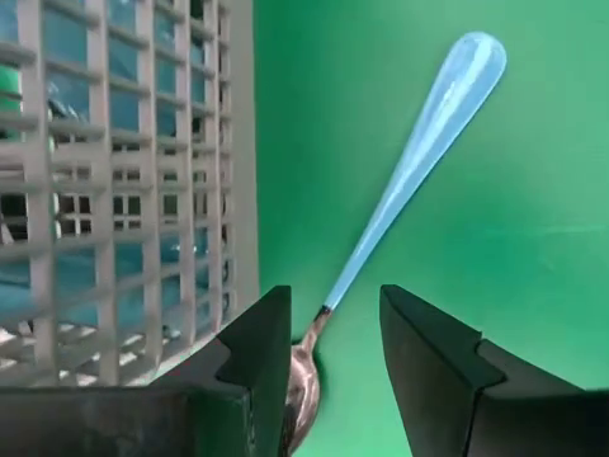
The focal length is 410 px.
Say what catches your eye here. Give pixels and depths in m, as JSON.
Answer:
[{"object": "spoon", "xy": [411, 172], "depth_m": 0.133}]

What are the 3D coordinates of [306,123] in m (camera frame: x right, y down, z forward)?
(0.001, -0.037, 0.147)

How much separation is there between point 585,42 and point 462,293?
0.264ft

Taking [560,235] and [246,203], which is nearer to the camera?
[560,235]

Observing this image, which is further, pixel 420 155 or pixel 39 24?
pixel 420 155

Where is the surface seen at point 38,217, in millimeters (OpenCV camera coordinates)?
(-49, -2, 76)

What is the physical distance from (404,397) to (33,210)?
8.3 cm

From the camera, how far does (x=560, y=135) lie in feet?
0.389

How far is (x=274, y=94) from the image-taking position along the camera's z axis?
0.150 metres

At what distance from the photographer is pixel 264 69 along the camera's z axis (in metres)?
0.151

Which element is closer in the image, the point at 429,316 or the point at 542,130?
the point at 429,316

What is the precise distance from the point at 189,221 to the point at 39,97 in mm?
48

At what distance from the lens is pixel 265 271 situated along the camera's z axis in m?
0.159

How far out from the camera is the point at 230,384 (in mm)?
58

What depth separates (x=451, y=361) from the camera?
0.068 m

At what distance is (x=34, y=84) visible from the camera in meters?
0.074

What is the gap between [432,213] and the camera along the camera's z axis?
134 millimetres
